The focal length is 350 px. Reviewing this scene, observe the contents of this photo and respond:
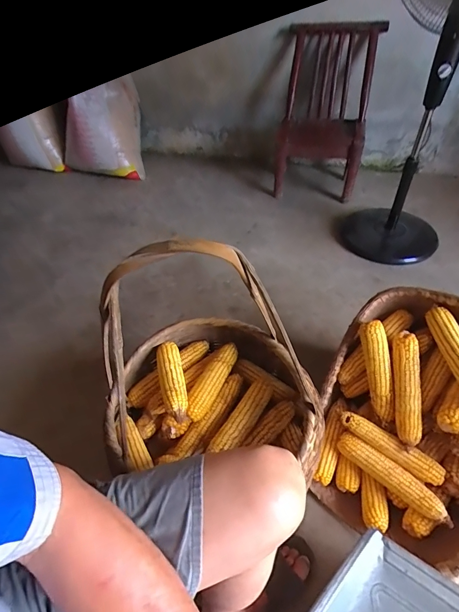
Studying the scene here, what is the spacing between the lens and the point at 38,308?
1163mm

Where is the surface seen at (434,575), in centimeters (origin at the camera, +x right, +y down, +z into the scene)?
(35.8, 46.9, 60.5)

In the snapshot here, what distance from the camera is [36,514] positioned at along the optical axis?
0.870 ft

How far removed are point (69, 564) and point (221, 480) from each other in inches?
5.80

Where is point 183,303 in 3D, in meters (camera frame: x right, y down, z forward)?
(-0.164, -0.007, 1.230)

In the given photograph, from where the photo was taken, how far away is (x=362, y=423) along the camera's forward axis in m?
0.74

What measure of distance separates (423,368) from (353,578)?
429 mm

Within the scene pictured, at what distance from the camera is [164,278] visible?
51.43 inches

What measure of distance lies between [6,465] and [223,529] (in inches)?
8.09

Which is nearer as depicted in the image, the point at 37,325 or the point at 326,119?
the point at 37,325

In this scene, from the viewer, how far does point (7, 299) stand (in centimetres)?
137.6

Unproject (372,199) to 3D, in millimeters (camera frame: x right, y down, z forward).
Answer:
(578, -431, 1402)

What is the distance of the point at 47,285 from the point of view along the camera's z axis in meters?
1.28

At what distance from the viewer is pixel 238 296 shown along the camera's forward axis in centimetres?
118.5

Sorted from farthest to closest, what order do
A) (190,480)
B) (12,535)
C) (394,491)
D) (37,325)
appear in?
(37,325) → (394,491) → (190,480) → (12,535)

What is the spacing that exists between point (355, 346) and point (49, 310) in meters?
0.94

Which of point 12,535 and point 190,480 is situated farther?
point 190,480

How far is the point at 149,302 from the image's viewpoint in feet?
3.95

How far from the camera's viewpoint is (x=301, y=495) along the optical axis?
37.0cm

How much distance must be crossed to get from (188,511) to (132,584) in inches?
2.96

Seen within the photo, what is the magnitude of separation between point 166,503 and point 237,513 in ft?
0.24

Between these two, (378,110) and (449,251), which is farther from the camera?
(378,110)

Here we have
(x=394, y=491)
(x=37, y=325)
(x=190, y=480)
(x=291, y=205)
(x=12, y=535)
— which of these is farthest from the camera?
(x=291, y=205)
